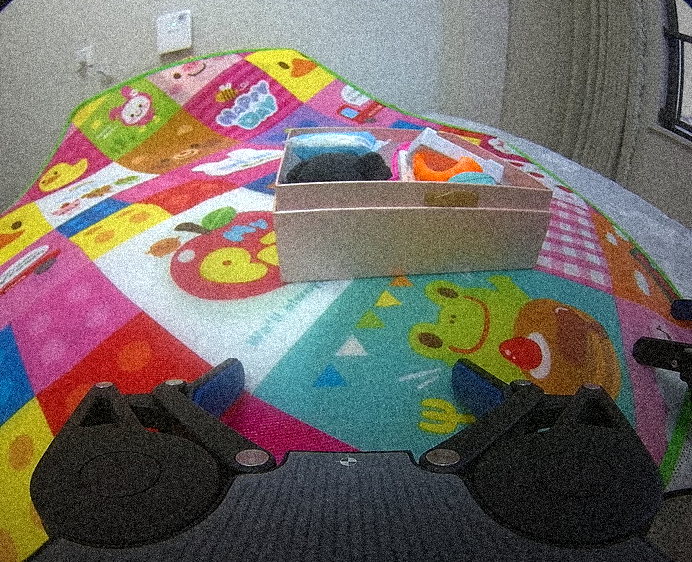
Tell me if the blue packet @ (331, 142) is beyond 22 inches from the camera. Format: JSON {"answer": false}
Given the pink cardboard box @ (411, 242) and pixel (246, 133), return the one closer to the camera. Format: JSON {"answer": "pink cardboard box @ (411, 242)"}
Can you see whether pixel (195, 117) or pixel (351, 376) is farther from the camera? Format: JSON {"answer": "pixel (195, 117)"}
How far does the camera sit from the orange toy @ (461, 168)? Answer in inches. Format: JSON {"answer_in": 8.5}
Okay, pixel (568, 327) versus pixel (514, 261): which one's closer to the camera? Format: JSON {"answer": "pixel (568, 327)"}
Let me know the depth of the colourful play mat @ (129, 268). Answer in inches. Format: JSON {"answer_in": 8.3}
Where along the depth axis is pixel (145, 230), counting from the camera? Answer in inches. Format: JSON {"answer_in": 10.0}
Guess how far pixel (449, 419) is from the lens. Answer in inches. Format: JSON {"answer_in": 5.0}
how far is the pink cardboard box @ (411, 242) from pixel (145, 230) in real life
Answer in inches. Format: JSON {"answer_in": 9.2}
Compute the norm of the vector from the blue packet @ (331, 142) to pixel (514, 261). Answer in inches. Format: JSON {"answer_in": 6.8}
